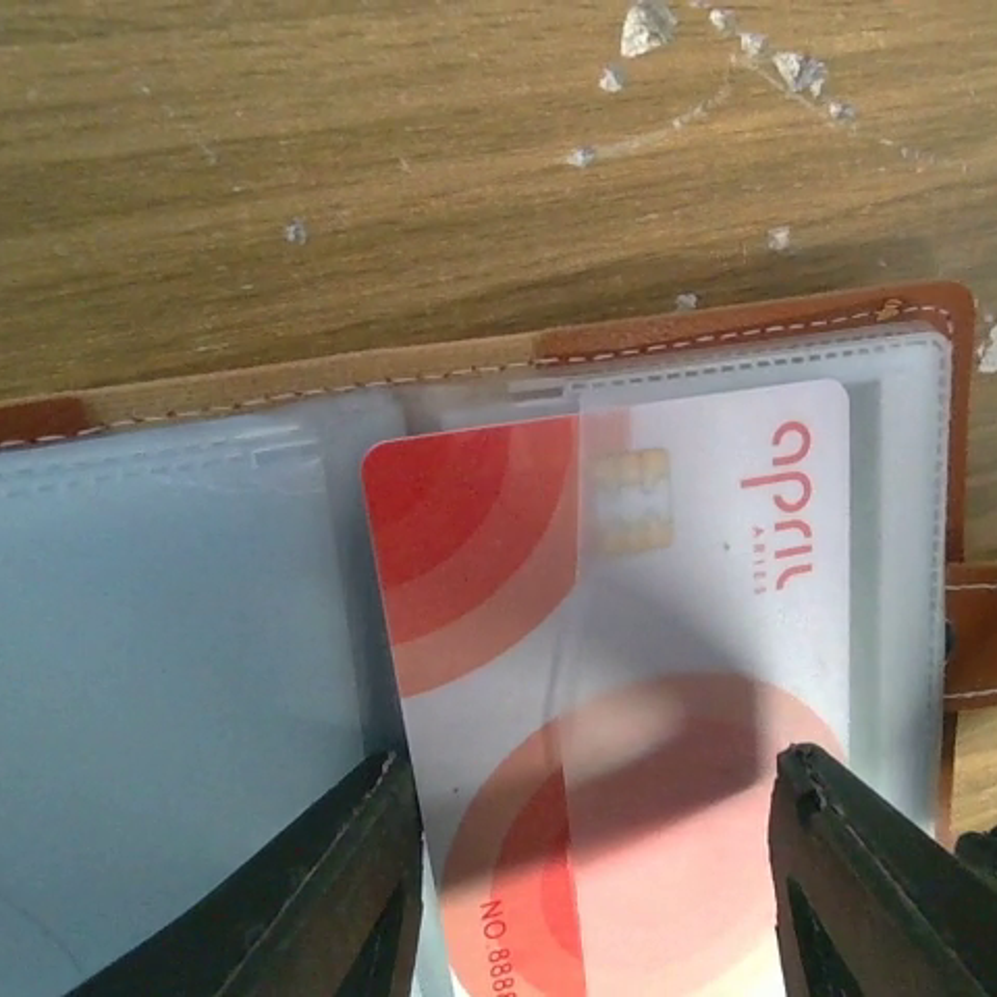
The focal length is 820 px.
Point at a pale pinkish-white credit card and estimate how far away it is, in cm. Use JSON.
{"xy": [615, 582], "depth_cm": 8.9}
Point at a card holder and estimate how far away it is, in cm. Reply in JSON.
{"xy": [167, 561], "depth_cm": 7.9}
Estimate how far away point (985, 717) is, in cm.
13.5
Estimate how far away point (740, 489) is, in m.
0.091
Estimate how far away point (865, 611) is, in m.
0.101
